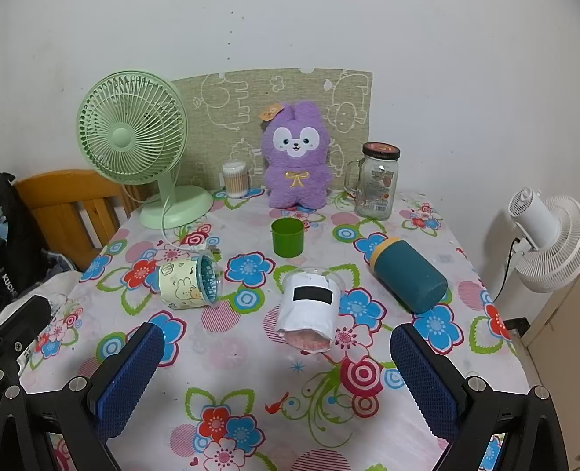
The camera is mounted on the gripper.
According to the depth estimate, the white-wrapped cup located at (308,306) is 10.8 inches from the camera.
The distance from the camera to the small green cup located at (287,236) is 16.2 inches.
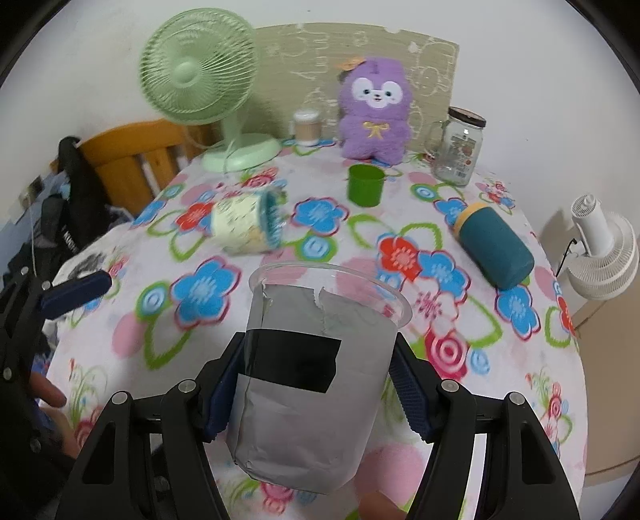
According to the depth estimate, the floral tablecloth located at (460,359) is 7.7 inches from the camera.
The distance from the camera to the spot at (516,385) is 6.7 inches.
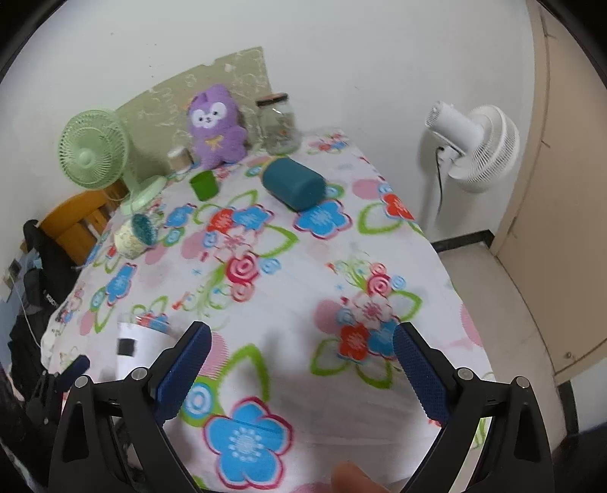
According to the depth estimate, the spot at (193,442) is 6.2 inches from the camera.
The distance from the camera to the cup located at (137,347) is 6.8 inches.
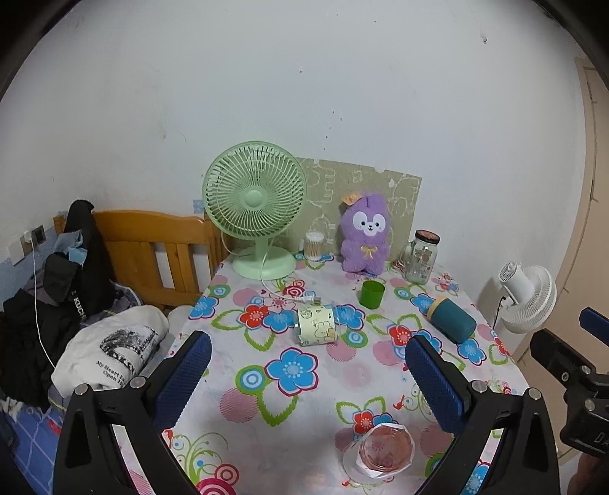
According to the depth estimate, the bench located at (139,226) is 25.3 inches from the camera.
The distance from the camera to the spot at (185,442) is 8.3 inches.
